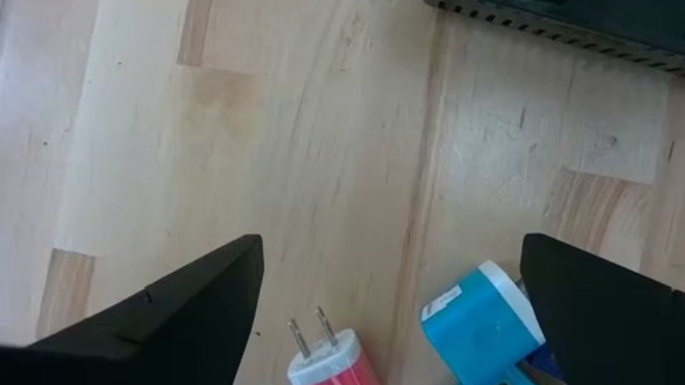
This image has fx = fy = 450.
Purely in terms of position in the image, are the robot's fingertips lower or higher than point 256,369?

higher

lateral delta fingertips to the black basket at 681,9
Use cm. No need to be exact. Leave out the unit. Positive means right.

+13

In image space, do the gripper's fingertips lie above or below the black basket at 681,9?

below

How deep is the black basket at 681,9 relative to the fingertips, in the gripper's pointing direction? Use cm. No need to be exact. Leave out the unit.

11

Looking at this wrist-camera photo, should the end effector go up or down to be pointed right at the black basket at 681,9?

up

